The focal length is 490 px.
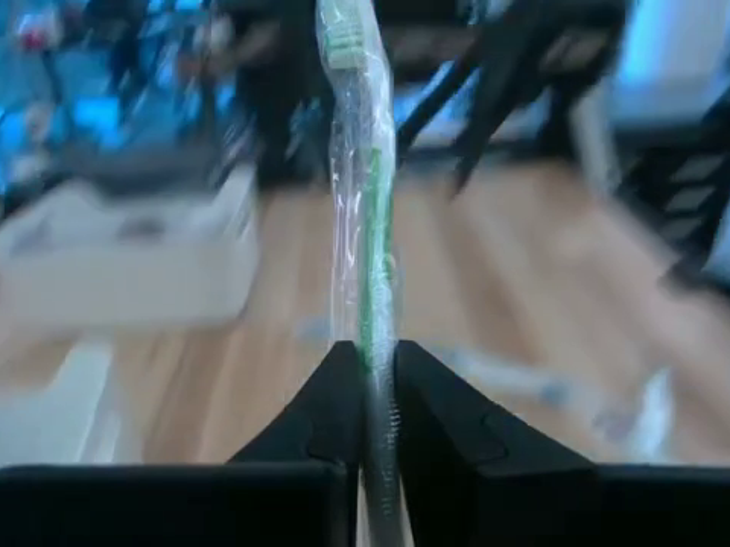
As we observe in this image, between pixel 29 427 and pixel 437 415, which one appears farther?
pixel 29 427

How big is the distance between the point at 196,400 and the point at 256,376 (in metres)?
0.042

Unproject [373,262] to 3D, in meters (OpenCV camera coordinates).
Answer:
(0.002, -0.002, 0.105)

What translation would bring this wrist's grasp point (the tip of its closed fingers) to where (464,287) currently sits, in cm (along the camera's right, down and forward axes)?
(7.8, -0.8, 30.2)

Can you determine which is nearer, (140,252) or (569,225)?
(140,252)

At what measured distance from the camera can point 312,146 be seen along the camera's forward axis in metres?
0.620

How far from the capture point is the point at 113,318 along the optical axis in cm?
37.6

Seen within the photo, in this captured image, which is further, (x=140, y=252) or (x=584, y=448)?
(x=140, y=252)

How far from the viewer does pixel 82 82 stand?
338.7cm

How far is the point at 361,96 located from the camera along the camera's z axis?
11.7 centimetres

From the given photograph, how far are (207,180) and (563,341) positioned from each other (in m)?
0.362

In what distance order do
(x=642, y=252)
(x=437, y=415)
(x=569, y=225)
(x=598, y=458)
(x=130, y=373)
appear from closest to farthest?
(x=437, y=415) < (x=598, y=458) < (x=130, y=373) < (x=642, y=252) < (x=569, y=225)

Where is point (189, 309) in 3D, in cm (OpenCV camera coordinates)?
(-13.8, 2.8, 38.0)

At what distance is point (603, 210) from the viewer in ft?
1.680

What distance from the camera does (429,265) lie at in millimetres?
446

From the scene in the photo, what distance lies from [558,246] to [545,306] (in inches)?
3.75

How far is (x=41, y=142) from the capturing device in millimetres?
2840

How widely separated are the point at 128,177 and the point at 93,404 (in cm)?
45.3

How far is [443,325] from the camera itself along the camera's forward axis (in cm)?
37.0

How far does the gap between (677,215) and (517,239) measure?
33.4 centimetres

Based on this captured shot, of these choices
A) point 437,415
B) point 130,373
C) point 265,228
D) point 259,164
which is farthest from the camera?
point 259,164

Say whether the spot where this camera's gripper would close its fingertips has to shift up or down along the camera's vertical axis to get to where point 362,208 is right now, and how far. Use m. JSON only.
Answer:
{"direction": "up", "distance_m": 0.034}

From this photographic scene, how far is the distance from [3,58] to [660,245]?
449.3 centimetres

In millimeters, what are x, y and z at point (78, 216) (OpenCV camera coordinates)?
(-270, -54, 447)

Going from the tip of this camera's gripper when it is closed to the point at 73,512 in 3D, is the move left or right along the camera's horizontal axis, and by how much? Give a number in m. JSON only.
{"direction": "left", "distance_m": 0.024}

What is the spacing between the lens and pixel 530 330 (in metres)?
0.360

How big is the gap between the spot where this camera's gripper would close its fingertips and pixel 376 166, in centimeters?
4.4
